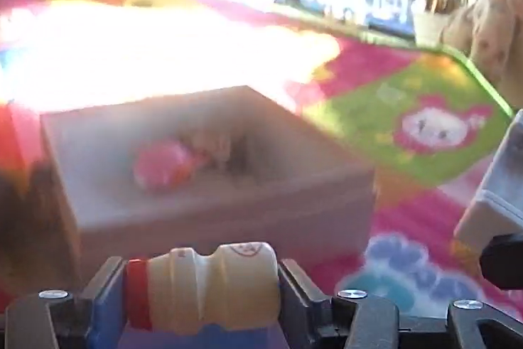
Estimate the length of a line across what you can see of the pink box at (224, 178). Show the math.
Physical size ≈ 19.9 cm
Opposite edges: (56, 190), (373, 169)
Size in pixels = √((373 - 56)² + (190 - 169)²) = 318 px
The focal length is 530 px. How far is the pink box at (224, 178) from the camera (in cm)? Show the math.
Depth = focal length · physical size / size in pixels = 530 · 19.9 / 318 = 33.2 cm
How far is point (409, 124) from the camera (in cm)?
53.6
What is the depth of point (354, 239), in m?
0.347
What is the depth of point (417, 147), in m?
0.501
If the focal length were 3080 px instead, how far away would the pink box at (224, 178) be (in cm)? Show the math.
Depth = focal length · physical size / size in pixels = 3080 · 19.9 / 318 = 192.7 cm
